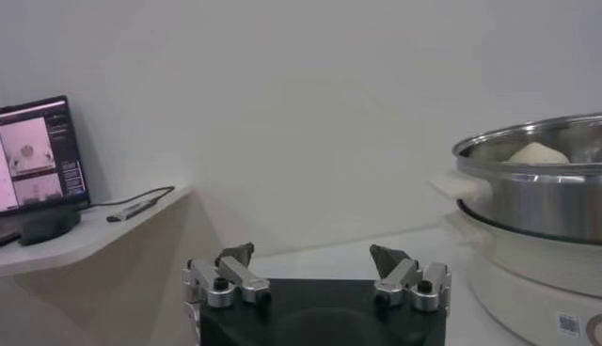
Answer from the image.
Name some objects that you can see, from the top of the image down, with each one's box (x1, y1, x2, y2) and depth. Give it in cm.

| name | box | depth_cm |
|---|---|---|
| black laptop | [0, 96, 90, 245] | 70.6 |
| white electric steamer pot | [430, 114, 602, 346] | 30.8 |

